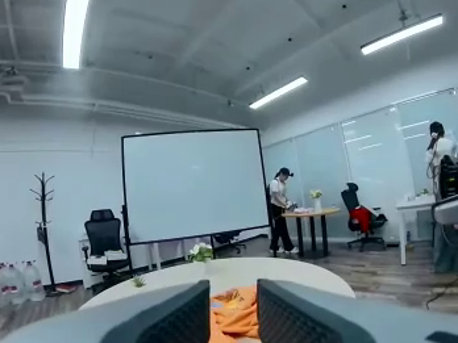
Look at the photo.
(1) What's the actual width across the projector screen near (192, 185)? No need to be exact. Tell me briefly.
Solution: Just about 1.2 meters.
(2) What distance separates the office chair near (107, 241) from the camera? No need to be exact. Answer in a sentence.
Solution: It's about 2.6 meters away.
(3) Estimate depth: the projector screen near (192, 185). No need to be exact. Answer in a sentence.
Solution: The camera is 1.6 meters from the projector screen near (192, 185).
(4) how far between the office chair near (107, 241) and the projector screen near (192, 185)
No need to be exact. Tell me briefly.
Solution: Around 1.9 meters, point to point.
